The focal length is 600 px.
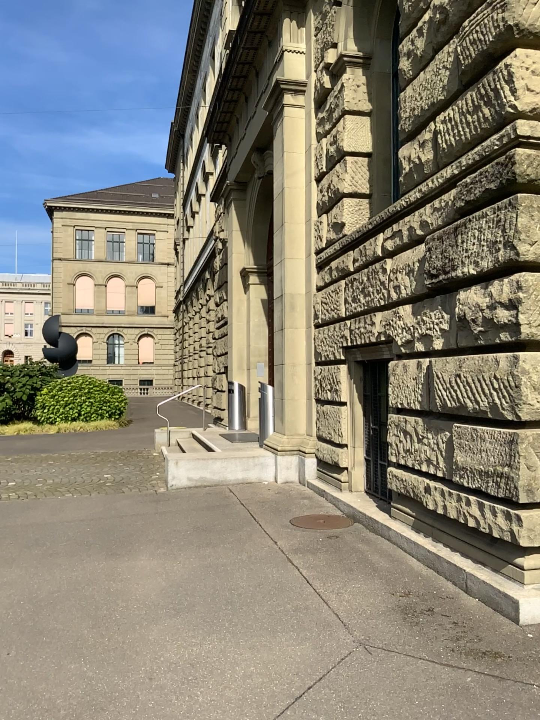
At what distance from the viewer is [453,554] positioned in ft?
14.6

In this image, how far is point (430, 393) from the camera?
4867 mm

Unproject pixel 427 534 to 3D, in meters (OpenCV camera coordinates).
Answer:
(1.28, 1.48, 4.87)

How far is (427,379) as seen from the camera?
4910 millimetres

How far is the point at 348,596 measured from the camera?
4004mm

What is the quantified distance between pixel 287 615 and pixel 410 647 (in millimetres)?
776

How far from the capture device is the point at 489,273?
164 inches

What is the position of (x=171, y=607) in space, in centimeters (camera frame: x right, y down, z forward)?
(-62, 162, 381)

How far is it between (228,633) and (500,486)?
6.48 feet

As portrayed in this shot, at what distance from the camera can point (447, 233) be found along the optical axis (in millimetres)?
4680

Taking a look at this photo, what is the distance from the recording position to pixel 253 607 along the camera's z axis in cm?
384

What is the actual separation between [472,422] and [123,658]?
271 centimetres

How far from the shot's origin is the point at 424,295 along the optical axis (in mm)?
4996

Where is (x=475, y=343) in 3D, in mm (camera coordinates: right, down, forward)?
(1477, -65, 4305)

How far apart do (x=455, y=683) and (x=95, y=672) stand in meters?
1.80

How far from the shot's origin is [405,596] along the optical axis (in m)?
3.99
